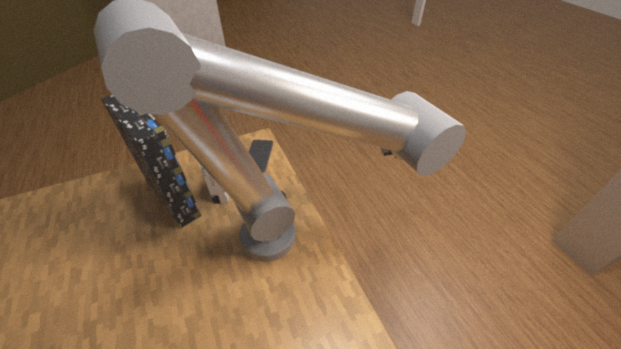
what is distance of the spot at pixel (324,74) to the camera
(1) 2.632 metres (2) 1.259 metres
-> 1
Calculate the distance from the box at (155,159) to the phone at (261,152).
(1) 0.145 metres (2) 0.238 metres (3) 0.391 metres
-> 3
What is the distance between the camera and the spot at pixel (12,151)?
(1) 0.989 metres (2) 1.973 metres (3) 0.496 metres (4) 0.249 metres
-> 2
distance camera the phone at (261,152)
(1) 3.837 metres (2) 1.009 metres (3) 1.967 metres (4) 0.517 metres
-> 2
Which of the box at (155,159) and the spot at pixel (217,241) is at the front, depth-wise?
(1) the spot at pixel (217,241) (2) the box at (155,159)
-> 2
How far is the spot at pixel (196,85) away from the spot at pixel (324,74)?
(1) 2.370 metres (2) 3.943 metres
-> 1
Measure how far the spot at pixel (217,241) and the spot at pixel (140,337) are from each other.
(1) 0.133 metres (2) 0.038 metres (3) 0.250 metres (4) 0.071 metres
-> 3
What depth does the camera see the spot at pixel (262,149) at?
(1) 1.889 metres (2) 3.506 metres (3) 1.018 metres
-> 3
